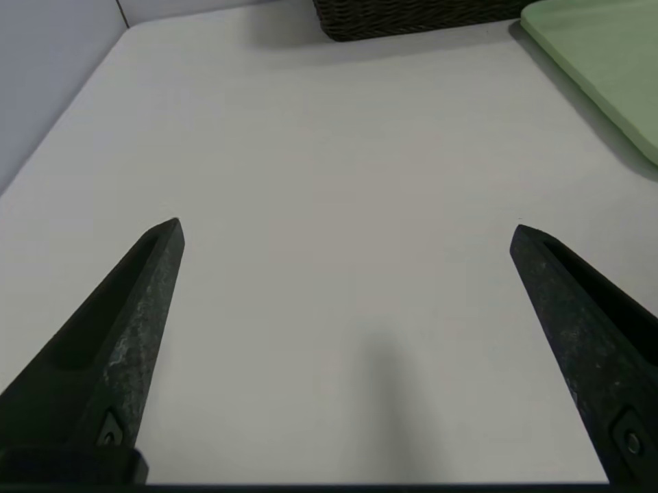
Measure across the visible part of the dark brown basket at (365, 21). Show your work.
Physical span ≈ 16.9 cm
Edge pixels: (320, 20), (497, 20)
Span in pixels = 497 − 320 = 177 px
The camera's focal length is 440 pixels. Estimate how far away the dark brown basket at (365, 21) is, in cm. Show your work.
Distance from the camera = focal length × physical span ÷ span in pixels = 440 × 16.9 ÷ 177 = 42.0 cm
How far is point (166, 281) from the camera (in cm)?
10.6
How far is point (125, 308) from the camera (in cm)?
8.5
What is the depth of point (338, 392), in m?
0.189
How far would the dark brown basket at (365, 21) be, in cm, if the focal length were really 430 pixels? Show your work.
Distance from the camera = focal length × physical span ÷ span in pixels = 430 × 16.9 ÷ 177 = 41.1 cm
